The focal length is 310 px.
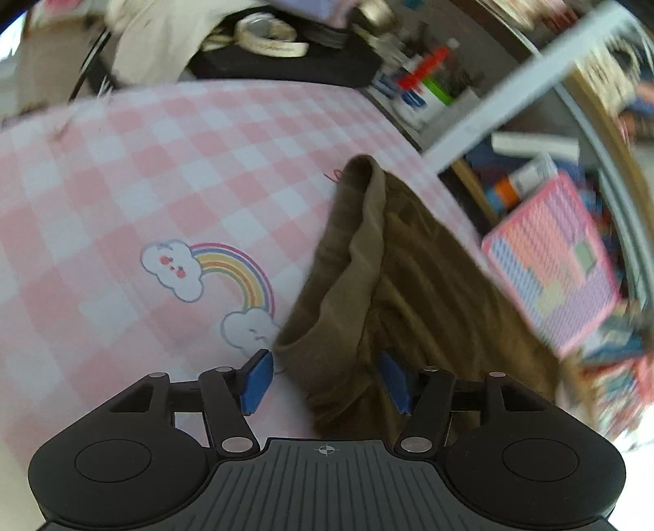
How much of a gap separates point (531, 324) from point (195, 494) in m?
0.577

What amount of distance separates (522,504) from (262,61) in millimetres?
404

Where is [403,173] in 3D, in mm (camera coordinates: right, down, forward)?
(103, -148, 393)

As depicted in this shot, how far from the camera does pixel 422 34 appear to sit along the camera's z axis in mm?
492

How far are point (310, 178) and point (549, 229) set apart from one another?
16.43 inches

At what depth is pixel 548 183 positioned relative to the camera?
390mm

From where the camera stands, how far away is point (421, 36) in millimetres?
497

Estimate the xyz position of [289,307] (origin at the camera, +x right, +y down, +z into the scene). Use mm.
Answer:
(-24, 16, 191)

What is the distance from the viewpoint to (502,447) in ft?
0.174

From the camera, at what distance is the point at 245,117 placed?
250 millimetres

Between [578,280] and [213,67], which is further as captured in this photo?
[578,280]

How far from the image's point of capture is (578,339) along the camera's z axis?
452mm

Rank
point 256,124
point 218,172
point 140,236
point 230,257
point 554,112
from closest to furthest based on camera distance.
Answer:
point 140,236
point 230,257
point 218,172
point 256,124
point 554,112

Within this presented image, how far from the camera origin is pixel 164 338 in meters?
0.136

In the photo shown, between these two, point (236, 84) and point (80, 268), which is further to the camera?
point (236, 84)

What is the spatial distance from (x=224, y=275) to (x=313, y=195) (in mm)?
118

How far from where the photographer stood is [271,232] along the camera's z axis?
0.209 m

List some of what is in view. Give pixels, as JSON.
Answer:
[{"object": "trousers", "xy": [368, 262]}]
